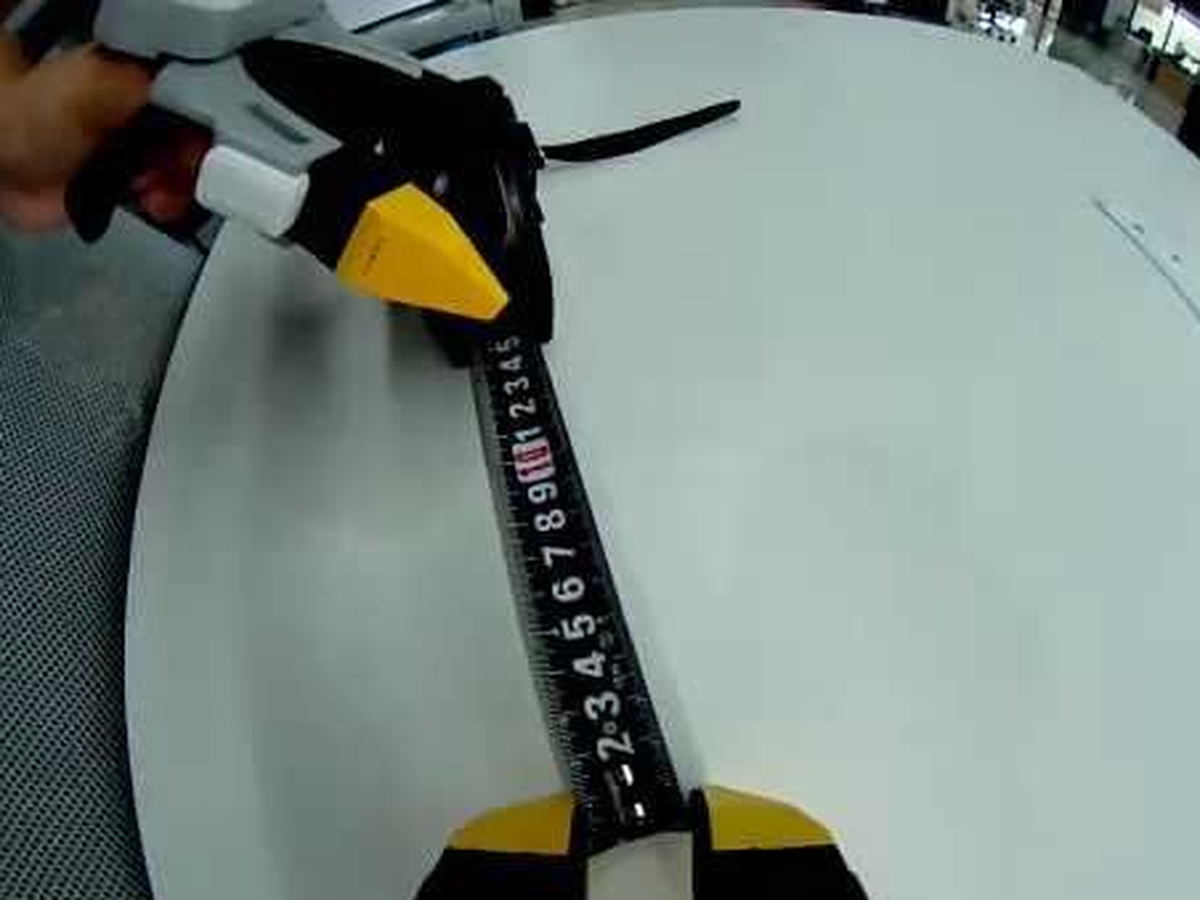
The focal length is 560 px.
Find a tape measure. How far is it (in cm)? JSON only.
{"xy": [609, 742], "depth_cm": 11.7}
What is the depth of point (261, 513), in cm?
16.7
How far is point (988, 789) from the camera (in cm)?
11.9
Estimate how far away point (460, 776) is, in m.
0.130
